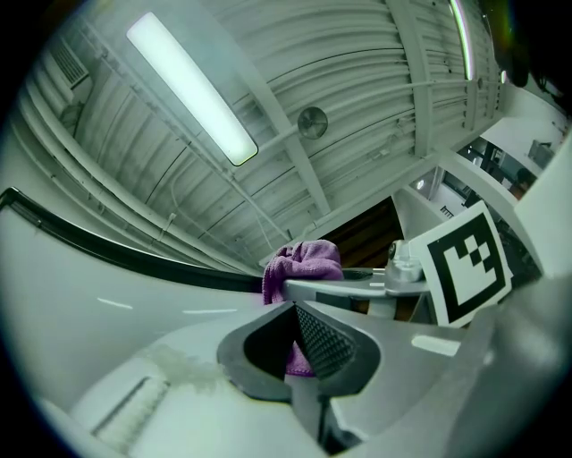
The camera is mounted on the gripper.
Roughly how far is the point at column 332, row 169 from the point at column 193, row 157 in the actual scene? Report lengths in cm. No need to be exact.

132 cm

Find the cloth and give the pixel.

column 304, row 260

